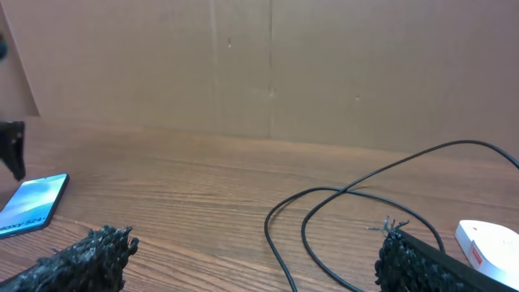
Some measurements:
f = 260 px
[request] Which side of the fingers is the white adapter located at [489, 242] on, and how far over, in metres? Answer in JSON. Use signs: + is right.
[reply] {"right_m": 0.267}
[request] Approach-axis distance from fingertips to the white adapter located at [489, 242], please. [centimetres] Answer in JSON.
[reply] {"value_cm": 15.8}
